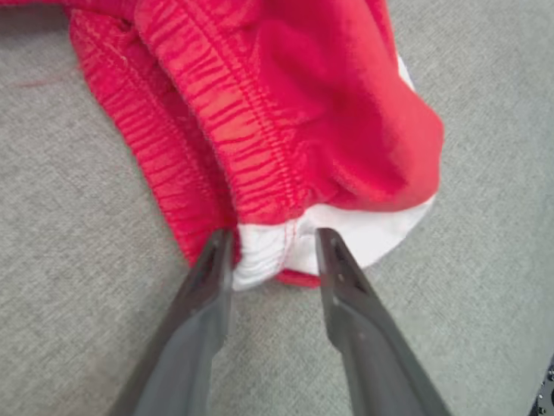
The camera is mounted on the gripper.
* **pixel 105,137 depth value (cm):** 12.3
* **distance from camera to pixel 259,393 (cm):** 11.9
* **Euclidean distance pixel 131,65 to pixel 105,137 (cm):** 2.5
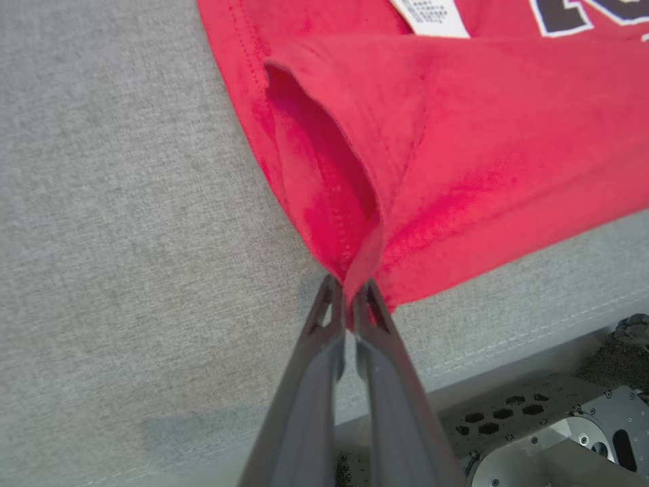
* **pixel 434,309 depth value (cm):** 14.6
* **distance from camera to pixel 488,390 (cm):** 14.8
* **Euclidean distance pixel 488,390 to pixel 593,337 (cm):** 6.3
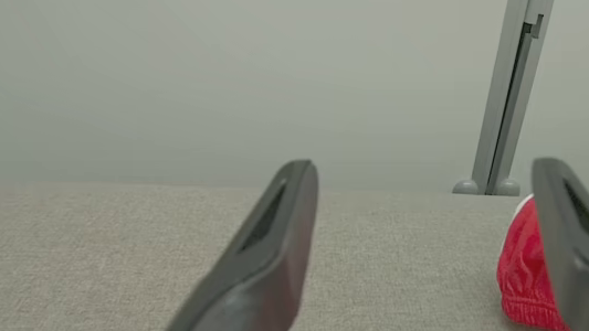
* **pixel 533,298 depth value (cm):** 30.1
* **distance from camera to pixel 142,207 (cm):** 46.6
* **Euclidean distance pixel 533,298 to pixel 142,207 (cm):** 30.5
